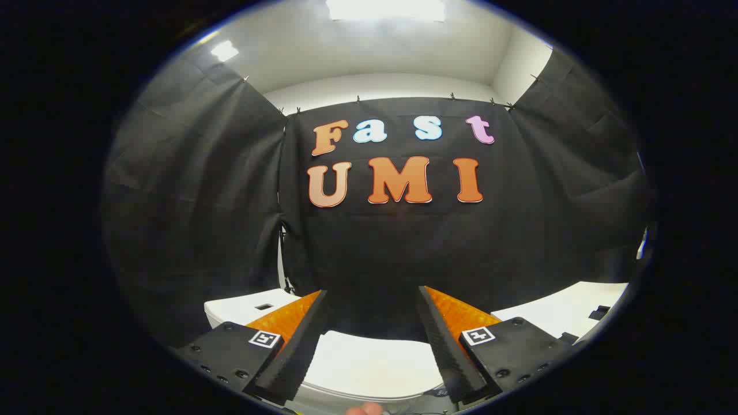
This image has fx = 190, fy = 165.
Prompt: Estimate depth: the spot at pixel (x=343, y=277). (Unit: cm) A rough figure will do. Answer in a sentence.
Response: The distance from the camera to the spot at pixel (x=343, y=277) is 123 centimetres.

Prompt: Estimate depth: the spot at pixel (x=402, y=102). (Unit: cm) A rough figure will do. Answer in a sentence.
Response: The distance from the camera to the spot at pixel (x=402, y=102) is 129 centimetres.

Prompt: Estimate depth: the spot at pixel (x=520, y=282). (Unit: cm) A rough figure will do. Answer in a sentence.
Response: The distance from the camera to the spot at pixel (x=520, y=282) is 94 centimetres.

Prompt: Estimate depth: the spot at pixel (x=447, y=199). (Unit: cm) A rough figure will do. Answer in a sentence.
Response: The distance from the camera to the spot at pixel (x=447, y=199) is 113 centimetres.

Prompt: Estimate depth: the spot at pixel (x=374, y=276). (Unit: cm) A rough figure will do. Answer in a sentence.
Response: The distance from the camera to the spot at pixel (x=374, y=276) is 117 centimetres.

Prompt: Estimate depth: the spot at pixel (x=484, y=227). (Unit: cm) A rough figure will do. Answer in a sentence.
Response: The distance from the camera to the spot at pixel (x=484, y=227) is 106 centimetres.

